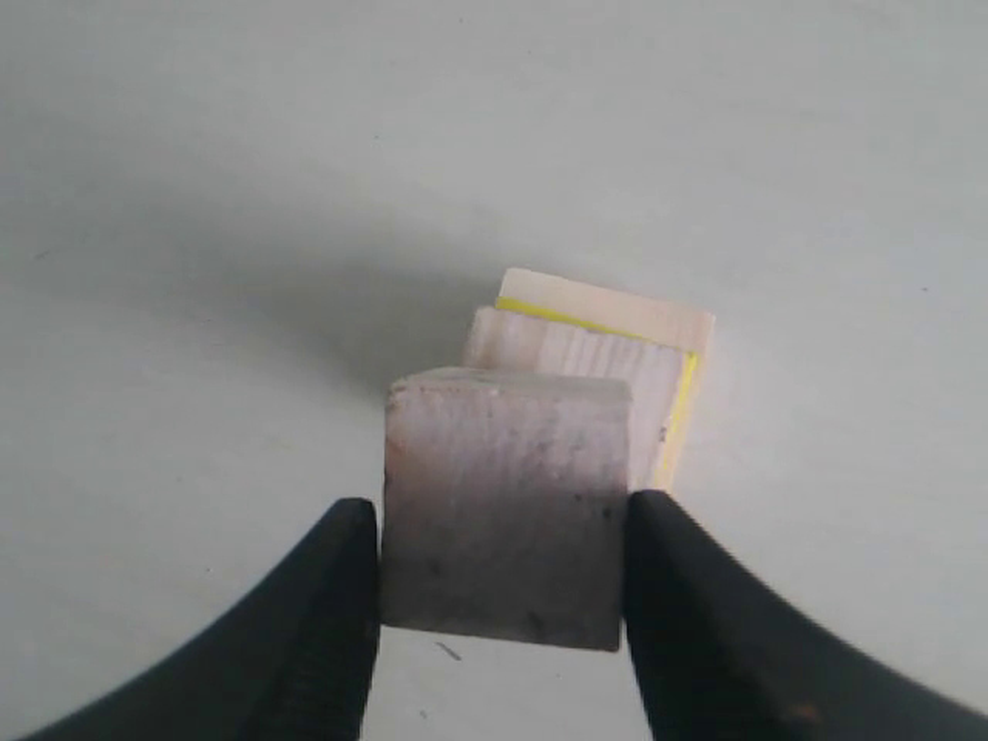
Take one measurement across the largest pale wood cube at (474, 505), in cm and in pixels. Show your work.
Actual size ≈ 3.5 cm
Opposite edges: (385, 501), (624, 514)
Apparent size = √((624 − 385)² + (514 − 501)²) = 239 px
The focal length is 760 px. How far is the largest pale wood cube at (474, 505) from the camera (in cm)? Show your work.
Distance = focal length × actual size / apparent size = 760 × 3.5 / 239 = 11.1 cm
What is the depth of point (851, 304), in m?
0.333
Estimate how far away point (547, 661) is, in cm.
7.3
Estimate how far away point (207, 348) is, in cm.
40.3
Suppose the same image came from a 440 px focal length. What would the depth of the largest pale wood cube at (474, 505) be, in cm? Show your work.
Distance = focal length × actual size / apparent size = 440 × 3.5 / 239 = 6.4 cm
